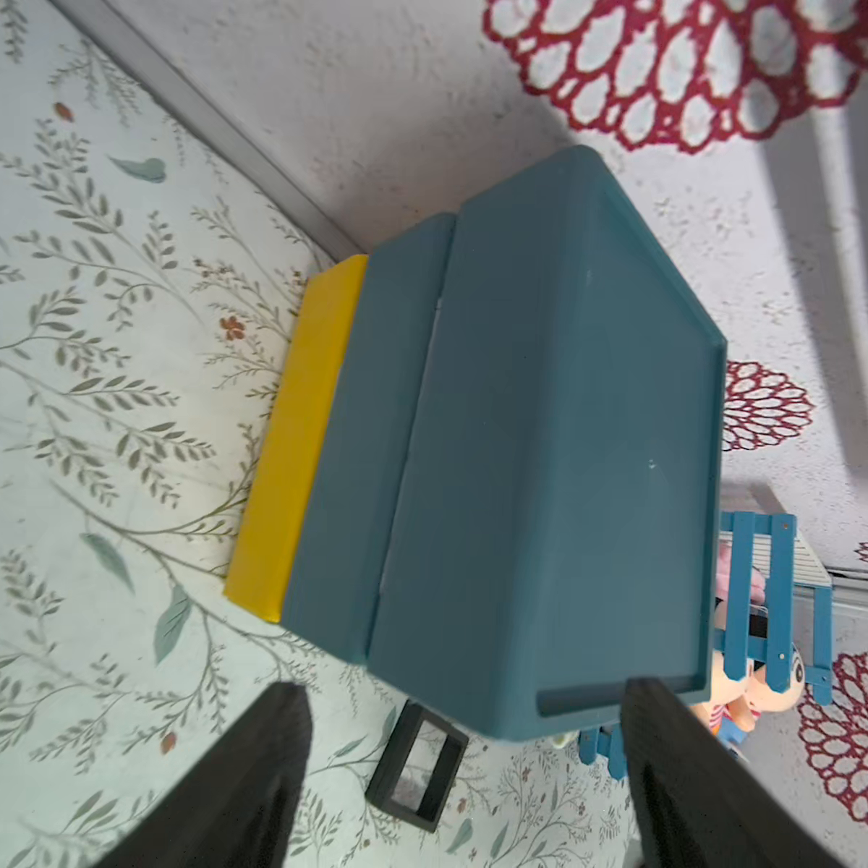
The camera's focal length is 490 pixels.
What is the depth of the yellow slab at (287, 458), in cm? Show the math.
True size ≈ 18.9 cm
Endpoints: (250, 610), (335, 266)
Size in pixels = √((335 − 250)² + (610 − 266)²) = 354 px
Distance from the camera = focal length × true size / size in pixels = 490 × 18.9 / 354 = 26.2 cm
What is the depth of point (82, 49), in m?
0.252
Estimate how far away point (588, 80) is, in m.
0.253
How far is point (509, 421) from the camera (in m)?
0.178
